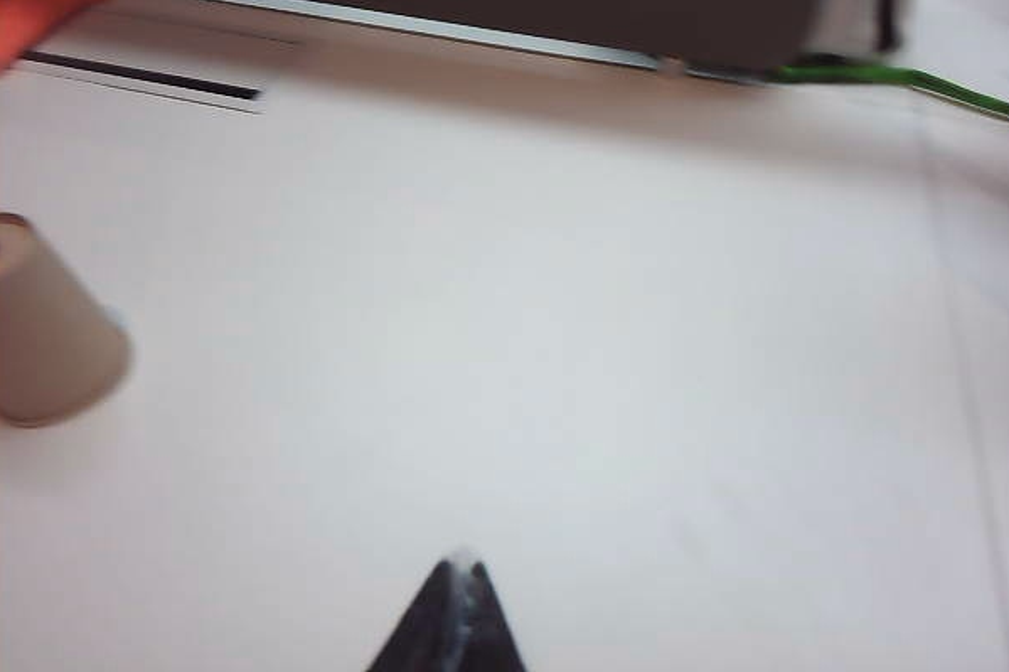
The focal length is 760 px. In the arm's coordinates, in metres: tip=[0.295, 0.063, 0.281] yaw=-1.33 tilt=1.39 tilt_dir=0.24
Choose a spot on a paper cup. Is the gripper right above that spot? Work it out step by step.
Paper cup: pixel (56, 351)
Where the gripper would land: below the image
Gap right in the image ≈ -0.234 m
Gap up in the image ≈ 0.211 m
Image right, in the arm's axes = (cos(yaw), sin(yaw)) = (cos(-1.33), sin(-1.33)) = (0.238, -0.971)
Image up, in the arm's axes = (-sin(yaw), cos(yaw)) = (0.971, 0.238)
Move = gap right * image right + gap up * image up = -0.234 * (0.238, -0.971) + 0.211 * (0.971, 0.238) = (0.149, 0.277) m
Goal = tip + move = (0.295, 0.063) + (0.149, 0.277) = (0.444, 0.340) m
Distance to move = sqrt(0.149^2 + 0.277^2) = 0.315 m
Lined up (within 0.02 m)? 0.315 >= 0.02, so no
